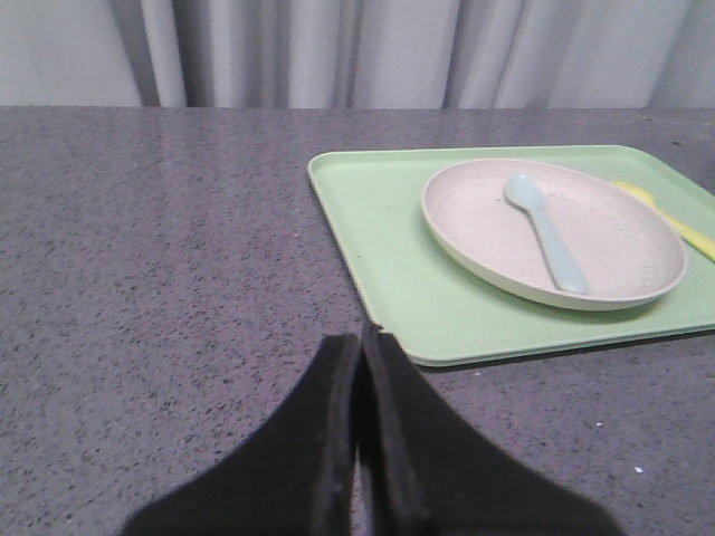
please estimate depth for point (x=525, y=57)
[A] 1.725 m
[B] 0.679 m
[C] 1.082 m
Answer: [B] 0.679 m
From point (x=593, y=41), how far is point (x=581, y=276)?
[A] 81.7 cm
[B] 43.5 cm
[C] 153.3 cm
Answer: [B] 43.5 cm
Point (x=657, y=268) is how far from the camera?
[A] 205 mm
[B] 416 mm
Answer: [B] 416 mm
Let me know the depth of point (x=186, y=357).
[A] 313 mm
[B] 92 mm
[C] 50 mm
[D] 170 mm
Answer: [A] 313 mm
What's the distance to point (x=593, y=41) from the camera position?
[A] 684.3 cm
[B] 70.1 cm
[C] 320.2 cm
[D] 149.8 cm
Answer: [B] 70.1 cm
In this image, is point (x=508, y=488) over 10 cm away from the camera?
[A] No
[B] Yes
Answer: [A] No
